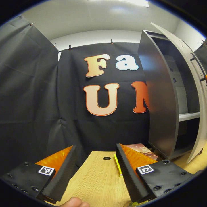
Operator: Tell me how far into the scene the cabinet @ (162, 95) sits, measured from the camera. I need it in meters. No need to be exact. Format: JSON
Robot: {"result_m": 0.42}
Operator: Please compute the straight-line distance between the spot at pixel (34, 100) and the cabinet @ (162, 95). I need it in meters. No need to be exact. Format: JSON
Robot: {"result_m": 0.82}
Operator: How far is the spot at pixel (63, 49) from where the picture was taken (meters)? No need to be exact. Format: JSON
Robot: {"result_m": 0.92}
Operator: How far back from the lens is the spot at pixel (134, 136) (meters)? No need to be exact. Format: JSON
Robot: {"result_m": 0.73}
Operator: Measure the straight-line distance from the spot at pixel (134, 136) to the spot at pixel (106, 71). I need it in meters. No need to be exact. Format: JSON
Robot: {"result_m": 0.73}
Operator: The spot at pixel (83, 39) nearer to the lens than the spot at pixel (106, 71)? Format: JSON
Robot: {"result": false}
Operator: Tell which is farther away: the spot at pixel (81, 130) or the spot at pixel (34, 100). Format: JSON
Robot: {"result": "spot at pixel (81, 130)"}
